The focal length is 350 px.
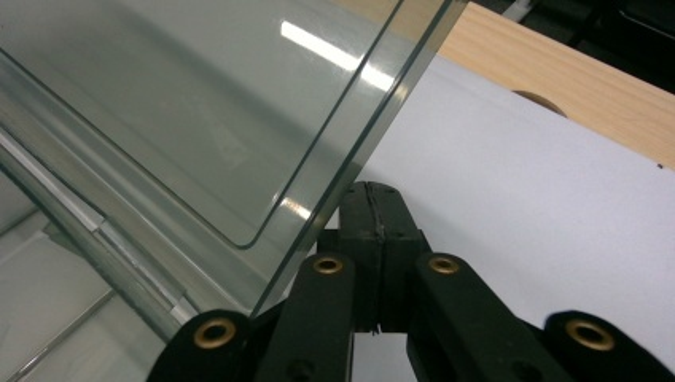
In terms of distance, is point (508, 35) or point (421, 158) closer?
point (421, 158)

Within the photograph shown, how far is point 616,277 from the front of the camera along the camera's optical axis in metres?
0.129

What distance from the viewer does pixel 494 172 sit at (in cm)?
15.0

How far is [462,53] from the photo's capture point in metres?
0.227

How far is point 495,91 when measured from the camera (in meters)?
0.174

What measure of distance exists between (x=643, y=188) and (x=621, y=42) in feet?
2.595

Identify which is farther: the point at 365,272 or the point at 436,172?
the point at 436,172

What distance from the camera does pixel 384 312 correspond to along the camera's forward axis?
0.256 ft

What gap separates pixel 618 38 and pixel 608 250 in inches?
32.50

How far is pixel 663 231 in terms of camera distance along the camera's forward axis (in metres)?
0.139

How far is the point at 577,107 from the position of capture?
209mm

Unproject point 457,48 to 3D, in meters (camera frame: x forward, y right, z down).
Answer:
(0.229, 0.080, -0.094)

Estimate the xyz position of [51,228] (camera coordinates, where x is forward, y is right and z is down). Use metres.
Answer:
(0.124, -0.103, 0.014)

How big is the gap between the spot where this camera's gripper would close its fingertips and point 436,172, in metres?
0.052

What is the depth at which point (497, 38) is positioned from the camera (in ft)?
0.773

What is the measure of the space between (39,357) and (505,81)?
0.840 ft

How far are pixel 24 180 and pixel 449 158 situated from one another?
150 mm

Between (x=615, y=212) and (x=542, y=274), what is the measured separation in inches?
1.85

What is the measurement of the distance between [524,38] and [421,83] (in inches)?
4.67

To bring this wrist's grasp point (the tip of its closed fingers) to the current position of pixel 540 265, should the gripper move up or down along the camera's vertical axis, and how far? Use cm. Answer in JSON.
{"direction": "down", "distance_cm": 2.2}

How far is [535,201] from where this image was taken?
0.144 metres

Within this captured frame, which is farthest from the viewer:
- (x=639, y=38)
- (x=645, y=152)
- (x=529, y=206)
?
(x=639, y=38)

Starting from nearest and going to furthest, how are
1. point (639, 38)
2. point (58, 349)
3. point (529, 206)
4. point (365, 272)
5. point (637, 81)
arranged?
1. point (365, 272)
2. point (58, 349)
3. point (529, 206)
4. point (637, 81)
5. point (639, 38)

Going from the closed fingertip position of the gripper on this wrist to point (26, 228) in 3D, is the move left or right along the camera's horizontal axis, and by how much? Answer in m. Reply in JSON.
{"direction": "left", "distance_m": 0.123}

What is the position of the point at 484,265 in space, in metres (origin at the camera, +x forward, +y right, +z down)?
(0.130, 0.056, 0.028)

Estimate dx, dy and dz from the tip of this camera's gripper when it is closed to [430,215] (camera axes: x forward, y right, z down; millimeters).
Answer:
(26, 29, 4)
